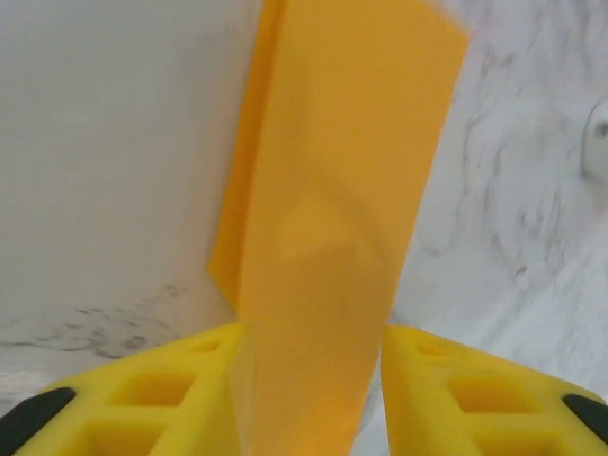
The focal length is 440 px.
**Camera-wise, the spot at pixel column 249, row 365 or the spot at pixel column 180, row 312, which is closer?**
The spot at pixel column 249, row 365

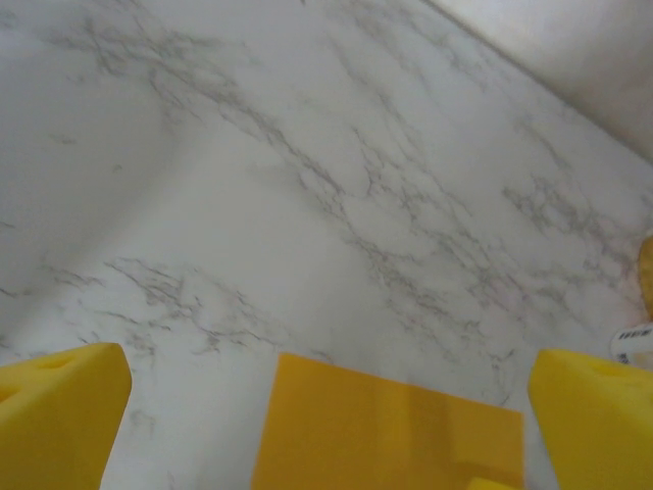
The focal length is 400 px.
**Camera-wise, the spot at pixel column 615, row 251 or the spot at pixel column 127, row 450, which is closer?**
The spot at pixel column 127, row 450

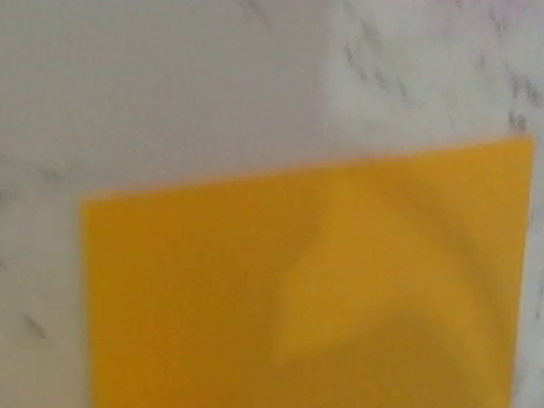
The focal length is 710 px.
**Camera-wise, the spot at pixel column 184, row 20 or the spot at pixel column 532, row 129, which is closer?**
The spot at pixel column 184, row 20

